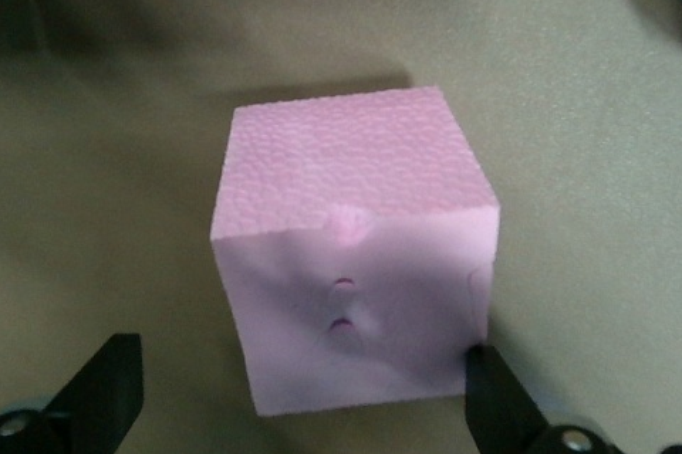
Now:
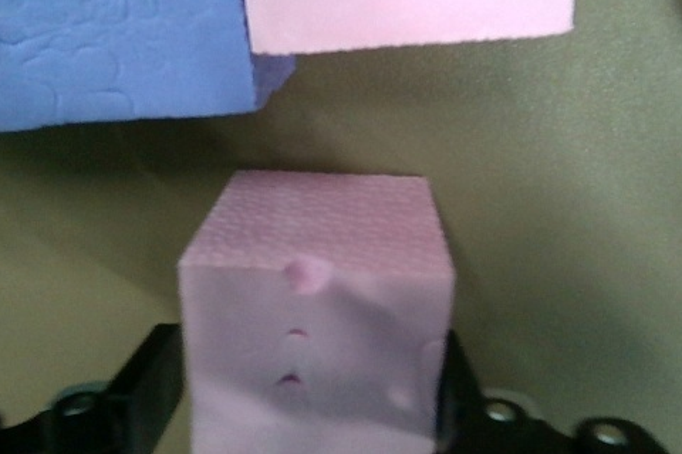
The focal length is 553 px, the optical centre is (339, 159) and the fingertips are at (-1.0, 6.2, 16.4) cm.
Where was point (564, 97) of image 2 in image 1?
[495, 5]
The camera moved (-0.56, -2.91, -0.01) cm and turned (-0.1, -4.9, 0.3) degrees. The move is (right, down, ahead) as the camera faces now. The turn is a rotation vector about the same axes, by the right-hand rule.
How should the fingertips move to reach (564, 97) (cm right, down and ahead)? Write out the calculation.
Same point in image 1: (495, 5)
Lens distortion: small
Corrected for the turn = (495, 5) rotated by (0.1, 4.9, -0.3) degrees = (547, -1)
Parallax in y = -1 - 97 = -98 px
Pixels from centre = -1 - 159 = -160 px
Depth = (focal length * move down - pixels from centre * move ahead) / parallax = (553 * (-2.91) - (-160) * (-0.01)) / (-98) = (-1609.23 - 1.6) / (-98) = -1610.83 / (-98) = 16.4 cm
Right of the camera = (x - centre x) * depth / focal length = (564 - 339) * 16.4 / 553 = 6.7 cm
Down from the camera = (y - centre y) * depth / focal length = (97 - 159) * 16.4 / 553 = -1.8 cm
Offset = (right, down, depth) - fingertips = (6.7, -1.8, 16.4) - (-1.0, 6.2, 16.4) = (7.7, -8.0, 0.0) cm
Is that point where the fingertips would close? no
